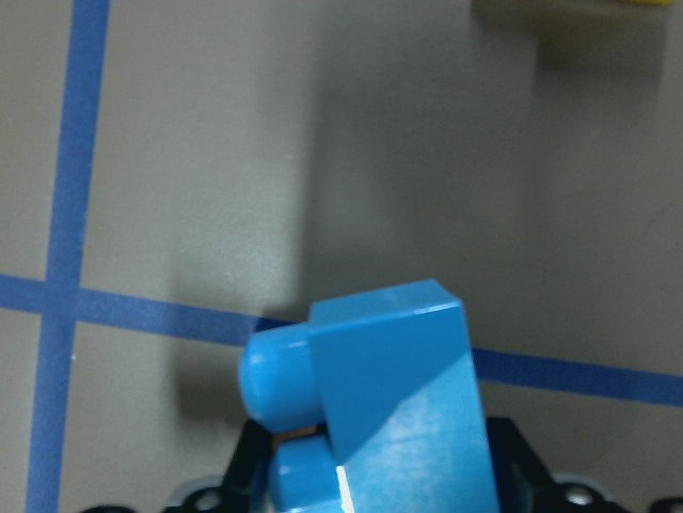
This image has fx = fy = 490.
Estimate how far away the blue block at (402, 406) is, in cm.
13.3
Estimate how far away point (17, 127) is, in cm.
14.8
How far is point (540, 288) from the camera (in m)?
0.156
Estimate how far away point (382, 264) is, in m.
0.155
